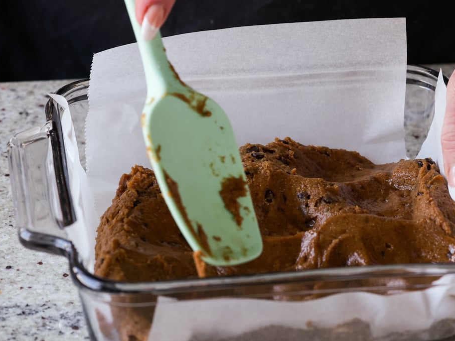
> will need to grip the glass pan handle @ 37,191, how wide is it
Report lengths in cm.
~2.3 centimeters
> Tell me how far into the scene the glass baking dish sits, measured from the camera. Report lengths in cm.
~44.3 centimeters
